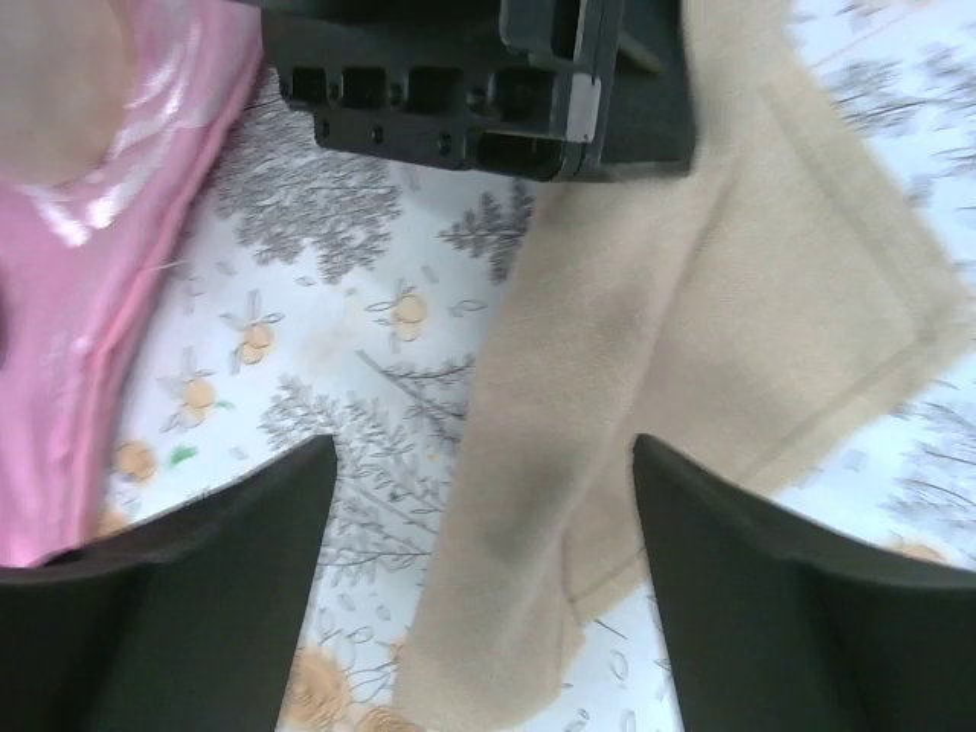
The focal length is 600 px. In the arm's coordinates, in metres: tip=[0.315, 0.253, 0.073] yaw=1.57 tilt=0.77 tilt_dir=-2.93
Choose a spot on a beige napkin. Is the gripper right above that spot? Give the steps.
Beige napkin: pixel (737, 311)
Spot straight below the gripper: (511, 418)
Offset right in the image ≈ 0.069 m
Offset up in the image ≈ 0.033 m
Image right, in the arm's axes = (cos(yaw), sin(yaw)) = (cos(1.57), sin(1.57)) = (0.001, 1.000)
Image up, in the arm's axes = (-sin(yaw), cos(yaw)) = (-1.000, 0.001)
Move = offset right * image right + offset up * image up = 0.069 * (0.001, 1.000) + 0.033 * (-1.000, 0.001) = (-0.033, 0.069) m
Goal = tip + move = (0.315, 0.253) + (-0.033, 0.069) = (0.282, 0.322) m
Distance to move = sqrt((-0.033)^2 + 0.069^2) = 0.076 m
Lined up (within 0.02 m)? 0.076 >= 0.02, so no
